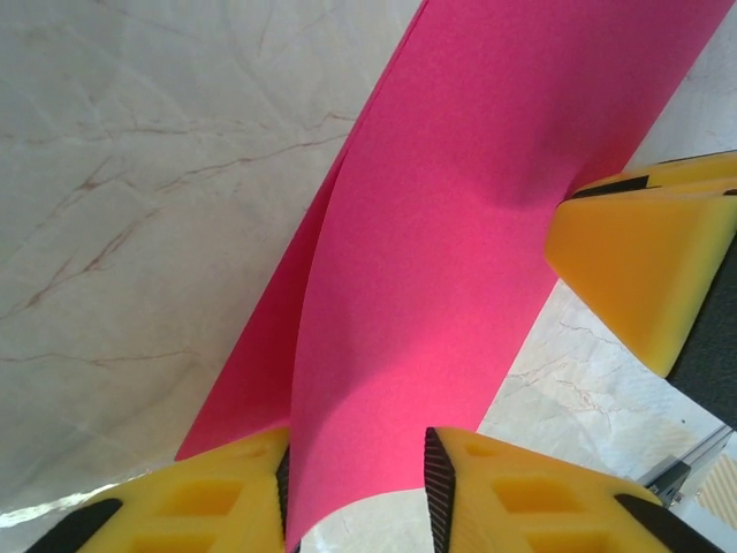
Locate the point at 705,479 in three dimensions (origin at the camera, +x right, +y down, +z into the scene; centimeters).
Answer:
(43.9, 25.8, 57.3)

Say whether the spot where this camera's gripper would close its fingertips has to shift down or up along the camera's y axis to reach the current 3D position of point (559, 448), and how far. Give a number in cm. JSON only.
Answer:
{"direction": "down", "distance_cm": 4.8}

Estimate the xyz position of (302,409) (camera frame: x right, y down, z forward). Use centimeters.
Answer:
(-1.4, 3.0, 10.2)

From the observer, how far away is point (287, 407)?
10.0 cm

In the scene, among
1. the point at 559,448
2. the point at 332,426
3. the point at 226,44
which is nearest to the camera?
the point at 226,44

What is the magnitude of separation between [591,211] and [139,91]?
0.088m

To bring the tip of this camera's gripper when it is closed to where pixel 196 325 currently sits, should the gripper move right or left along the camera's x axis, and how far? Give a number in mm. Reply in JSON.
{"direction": "left", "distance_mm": 30}

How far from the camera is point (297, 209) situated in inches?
3.25

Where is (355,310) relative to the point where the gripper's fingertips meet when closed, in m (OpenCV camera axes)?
(-0.002, -0.028, 0.007)

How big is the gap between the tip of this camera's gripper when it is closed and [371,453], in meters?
0.034

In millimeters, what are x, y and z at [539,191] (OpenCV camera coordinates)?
(48, -23, 121)

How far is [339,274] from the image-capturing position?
3.68 inches

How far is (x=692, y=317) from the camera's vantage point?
0.262 ft

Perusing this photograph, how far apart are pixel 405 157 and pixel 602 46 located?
0.065 metres

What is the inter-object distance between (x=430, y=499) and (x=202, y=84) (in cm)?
8.5

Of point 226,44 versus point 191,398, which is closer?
point 226,44

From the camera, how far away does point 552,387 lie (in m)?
0.183

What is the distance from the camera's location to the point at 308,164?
0.262 ft

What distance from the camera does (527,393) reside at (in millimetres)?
172

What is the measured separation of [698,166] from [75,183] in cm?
14.3

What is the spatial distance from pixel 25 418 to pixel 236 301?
37 millimetres

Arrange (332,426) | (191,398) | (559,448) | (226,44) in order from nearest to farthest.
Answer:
(226,44), (191,398), (332,426), (559,448)

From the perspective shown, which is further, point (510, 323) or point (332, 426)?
point (510, 323)

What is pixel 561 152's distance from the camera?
0.120m

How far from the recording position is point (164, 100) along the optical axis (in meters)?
0.063

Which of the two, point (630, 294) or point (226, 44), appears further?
point (630, 294)
